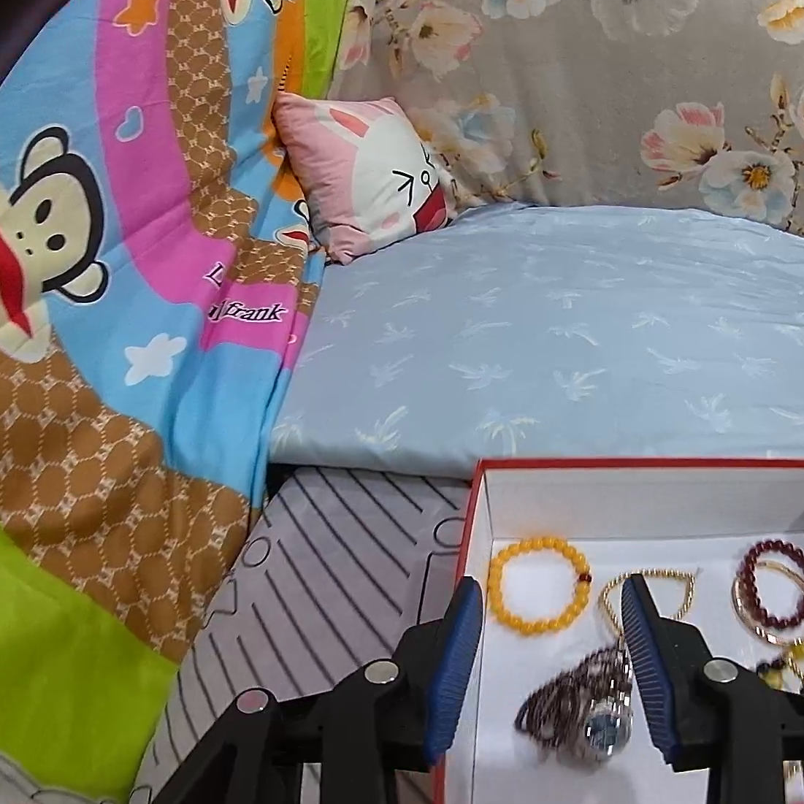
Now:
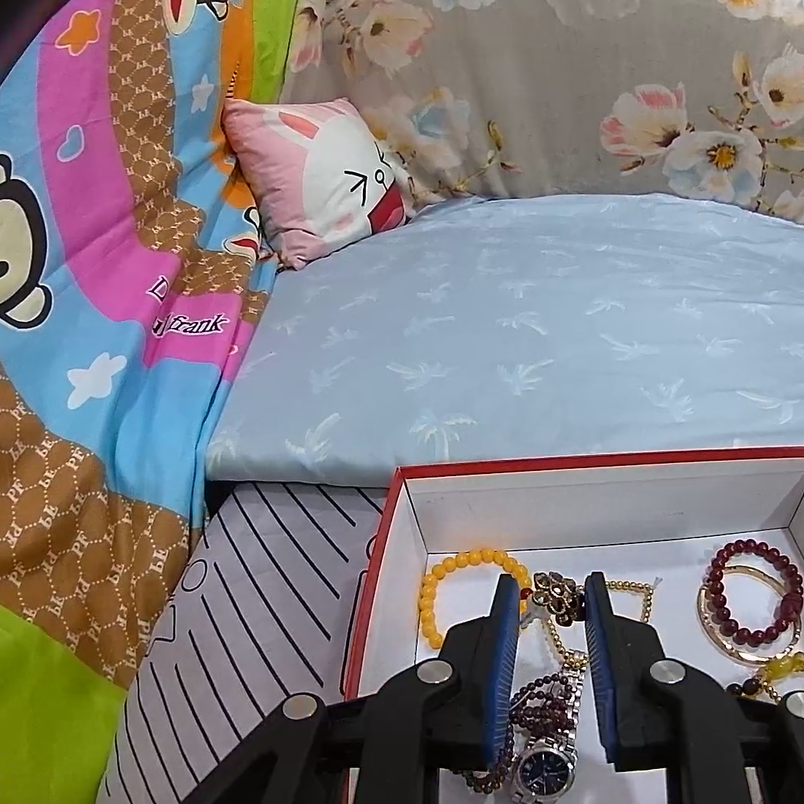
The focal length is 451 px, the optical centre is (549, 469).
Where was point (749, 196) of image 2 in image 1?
[781, 216]
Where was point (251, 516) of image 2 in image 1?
[315, 499]
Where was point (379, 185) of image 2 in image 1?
[424, 186]
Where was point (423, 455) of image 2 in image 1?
[491, 450]
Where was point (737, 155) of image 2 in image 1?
[771, 176]
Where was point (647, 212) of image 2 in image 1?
[683, 227]
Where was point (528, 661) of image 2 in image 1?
[585, 638]
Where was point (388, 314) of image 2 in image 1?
[444, 315]
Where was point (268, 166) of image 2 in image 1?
[318, 160]
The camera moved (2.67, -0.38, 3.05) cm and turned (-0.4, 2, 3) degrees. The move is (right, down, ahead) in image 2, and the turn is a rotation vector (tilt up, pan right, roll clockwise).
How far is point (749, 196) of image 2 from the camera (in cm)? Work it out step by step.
In image 1: (781, 216)
Lens distortion: too large to triangulate
Estimated depth ≈ 80.2 cm
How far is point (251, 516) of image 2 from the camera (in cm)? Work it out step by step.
In image 1: (315, 499)
Lens distortion: too large to triangulate
Estimated depth ≈ 26.1 cm
